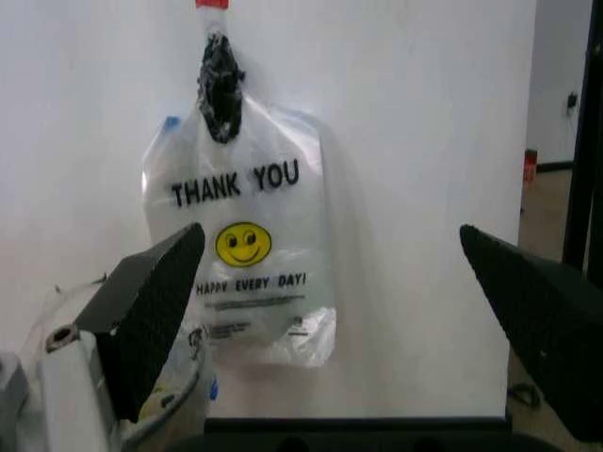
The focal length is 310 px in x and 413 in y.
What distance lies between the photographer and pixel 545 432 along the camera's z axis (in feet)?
2.041

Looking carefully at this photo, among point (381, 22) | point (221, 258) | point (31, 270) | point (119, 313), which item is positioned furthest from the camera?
point (31, 270)

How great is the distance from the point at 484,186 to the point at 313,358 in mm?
371

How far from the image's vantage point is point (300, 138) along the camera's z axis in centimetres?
50.4

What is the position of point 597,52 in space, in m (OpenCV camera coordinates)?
(0.746, -0.329, 0.754)

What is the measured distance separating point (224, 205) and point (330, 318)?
23.8cm

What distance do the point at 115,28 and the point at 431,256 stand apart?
0.647 m

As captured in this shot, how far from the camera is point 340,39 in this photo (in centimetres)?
50.2

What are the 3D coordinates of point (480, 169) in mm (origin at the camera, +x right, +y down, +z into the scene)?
(314, -77, 521)

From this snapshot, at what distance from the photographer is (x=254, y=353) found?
570 millimetres

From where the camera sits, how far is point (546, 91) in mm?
2107

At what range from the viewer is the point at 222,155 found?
53.2 cm

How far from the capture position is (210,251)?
1.868 feet

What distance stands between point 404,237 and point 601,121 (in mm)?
639

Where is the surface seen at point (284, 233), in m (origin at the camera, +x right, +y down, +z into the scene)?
(-0.024, 0.006, 0.532)

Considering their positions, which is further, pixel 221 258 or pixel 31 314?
pixel 31 314

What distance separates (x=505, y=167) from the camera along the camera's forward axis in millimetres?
517

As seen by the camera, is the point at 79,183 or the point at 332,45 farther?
the point at 79,183

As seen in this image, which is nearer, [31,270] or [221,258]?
[221,258]

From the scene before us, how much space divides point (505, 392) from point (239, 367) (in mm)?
539

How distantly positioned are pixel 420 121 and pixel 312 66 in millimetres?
196

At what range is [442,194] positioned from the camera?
536 millimetres

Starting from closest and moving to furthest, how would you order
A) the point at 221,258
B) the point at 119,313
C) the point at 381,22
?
the point at 119,313 → the point at 381,22 → the point at 221,258
